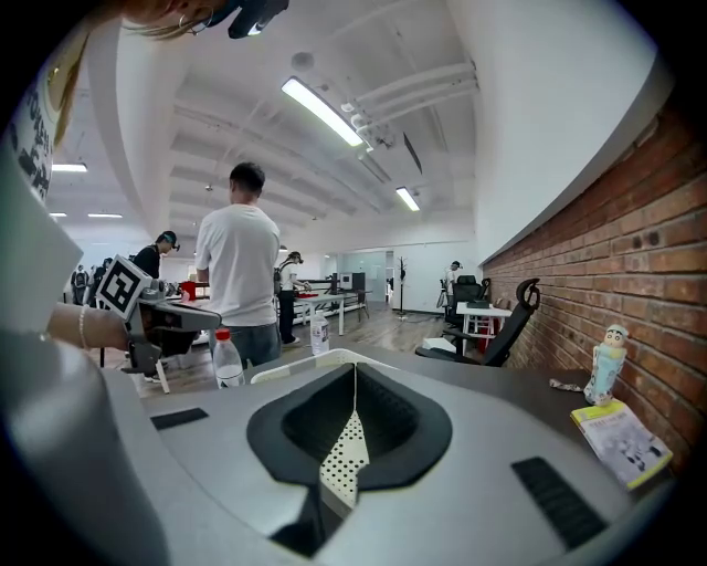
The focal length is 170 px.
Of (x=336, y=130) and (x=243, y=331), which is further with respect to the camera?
(x=336, y=130)

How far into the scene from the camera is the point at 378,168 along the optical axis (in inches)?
91.24

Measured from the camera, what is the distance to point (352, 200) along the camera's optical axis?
501.2 cm

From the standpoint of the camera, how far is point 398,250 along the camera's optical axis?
5.12 m

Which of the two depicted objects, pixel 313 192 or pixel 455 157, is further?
pixel 313 192

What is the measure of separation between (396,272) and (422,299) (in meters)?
1.15

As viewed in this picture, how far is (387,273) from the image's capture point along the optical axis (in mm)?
5474

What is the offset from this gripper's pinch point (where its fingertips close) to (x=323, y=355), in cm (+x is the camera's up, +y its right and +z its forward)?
(-13.7, -7.9, 29.7)

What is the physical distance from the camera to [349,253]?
593.8 centimetres

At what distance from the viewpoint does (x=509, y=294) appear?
148.3cm

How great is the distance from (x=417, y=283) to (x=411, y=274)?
31.7cm

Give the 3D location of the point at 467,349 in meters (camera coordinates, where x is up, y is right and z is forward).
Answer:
(-1.045, 1.700, 2.170)

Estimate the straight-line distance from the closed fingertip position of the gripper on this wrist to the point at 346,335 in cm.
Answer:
313.1

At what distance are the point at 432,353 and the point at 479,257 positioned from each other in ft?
11.02

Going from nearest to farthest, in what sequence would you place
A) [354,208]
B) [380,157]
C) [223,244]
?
1. [223,244]
2. [380,157]
3. [354,208]

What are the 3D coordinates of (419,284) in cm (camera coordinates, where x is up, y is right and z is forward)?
(-9.1, 185.5, 475.9)

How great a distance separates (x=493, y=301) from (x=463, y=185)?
2549 mm

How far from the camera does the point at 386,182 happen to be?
2.78 m

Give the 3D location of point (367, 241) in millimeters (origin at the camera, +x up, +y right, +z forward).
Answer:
(1395, 373, 5693)

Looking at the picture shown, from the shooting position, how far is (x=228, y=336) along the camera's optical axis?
0.30 metres

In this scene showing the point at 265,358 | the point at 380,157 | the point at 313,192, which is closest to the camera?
the point at 265,358

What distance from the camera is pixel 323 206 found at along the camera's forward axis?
208.61 inches

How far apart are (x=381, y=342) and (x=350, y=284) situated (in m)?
1.87

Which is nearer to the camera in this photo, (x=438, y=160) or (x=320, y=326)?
(x=320, y=326)

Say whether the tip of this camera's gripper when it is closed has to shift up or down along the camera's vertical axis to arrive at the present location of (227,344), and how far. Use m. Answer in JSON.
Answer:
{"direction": "down", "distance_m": 0.084}

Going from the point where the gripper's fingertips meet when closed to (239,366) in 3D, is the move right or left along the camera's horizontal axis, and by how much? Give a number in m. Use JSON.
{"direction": "left", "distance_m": 0.261}

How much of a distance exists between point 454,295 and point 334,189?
4.06 meters
